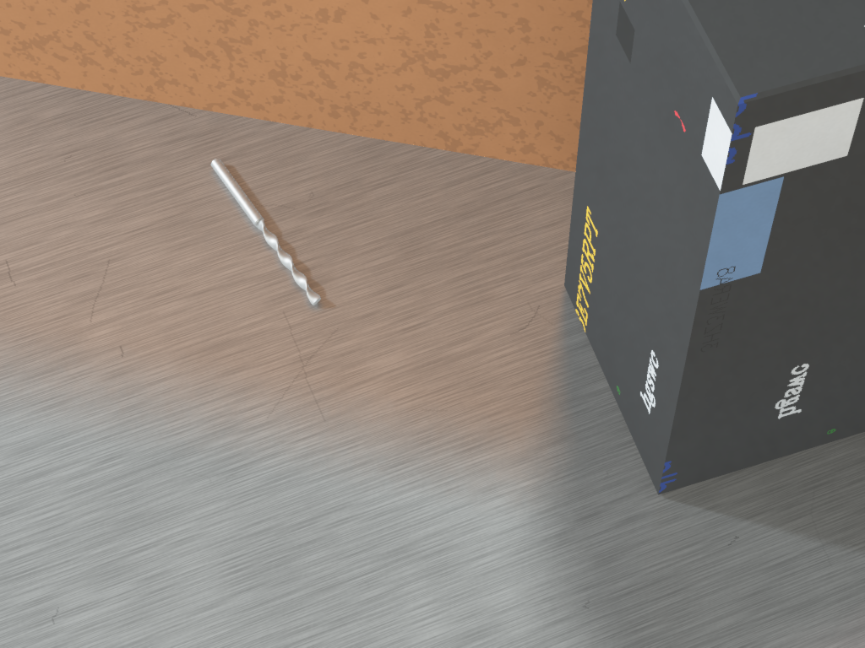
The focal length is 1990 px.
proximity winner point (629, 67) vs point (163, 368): point (629, 67)
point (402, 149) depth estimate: 55 cm
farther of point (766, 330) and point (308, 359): point (308, 359)
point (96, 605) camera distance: 47 cm
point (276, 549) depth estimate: 48 cm
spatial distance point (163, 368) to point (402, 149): 9 cm
